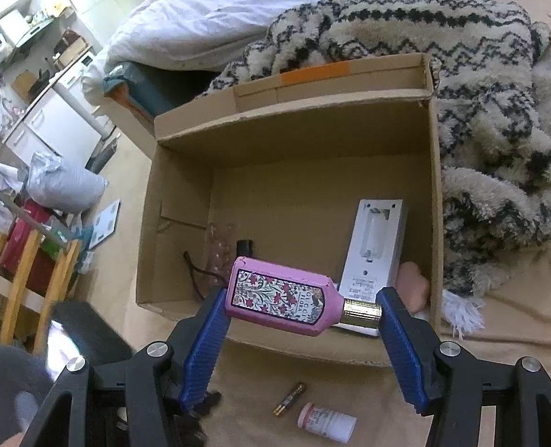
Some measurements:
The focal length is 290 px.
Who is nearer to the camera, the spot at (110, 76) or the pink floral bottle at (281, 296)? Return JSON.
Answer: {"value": "pink floral bottle at (281, 296)"}
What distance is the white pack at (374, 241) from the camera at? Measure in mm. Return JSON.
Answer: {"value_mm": 248}
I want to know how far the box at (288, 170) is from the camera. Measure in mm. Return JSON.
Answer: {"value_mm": 336}
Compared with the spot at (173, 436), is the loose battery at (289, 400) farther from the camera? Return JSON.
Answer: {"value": true}
